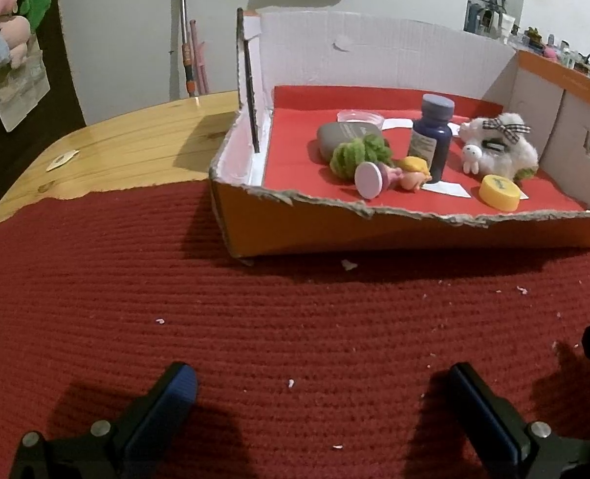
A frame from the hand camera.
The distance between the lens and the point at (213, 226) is 6.7 inches.
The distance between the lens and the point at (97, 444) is 2.1 inches.
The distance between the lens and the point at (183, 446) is 3.4 inches.
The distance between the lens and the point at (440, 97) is 6.2 inches.
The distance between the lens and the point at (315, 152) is 8.6 inches.
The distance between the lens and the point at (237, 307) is 5.1 inches.
